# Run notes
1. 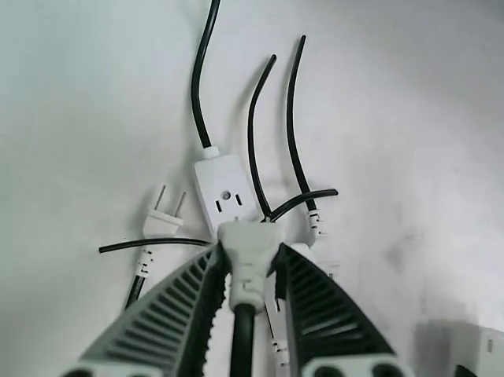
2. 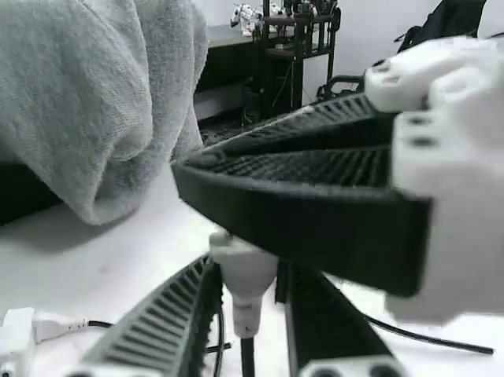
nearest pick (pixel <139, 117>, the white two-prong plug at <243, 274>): The white two-prong plug at <243, 274>.
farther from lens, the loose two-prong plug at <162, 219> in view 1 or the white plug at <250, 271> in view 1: The loose two-prong plug.
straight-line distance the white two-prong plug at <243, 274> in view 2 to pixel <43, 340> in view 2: 23 centimetres.
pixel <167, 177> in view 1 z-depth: 22 centimetres.
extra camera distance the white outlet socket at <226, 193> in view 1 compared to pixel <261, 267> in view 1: 9 centimetres.
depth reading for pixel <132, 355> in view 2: 8 centimetres.
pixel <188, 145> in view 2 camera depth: 52 centimetres.
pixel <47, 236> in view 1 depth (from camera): 20 centimetres.
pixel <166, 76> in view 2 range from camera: 40 centimetres.
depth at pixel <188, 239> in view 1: 20 centimetres.
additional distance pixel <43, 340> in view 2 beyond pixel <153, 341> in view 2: 18 centimetres.
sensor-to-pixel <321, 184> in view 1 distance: 23 centimetres.
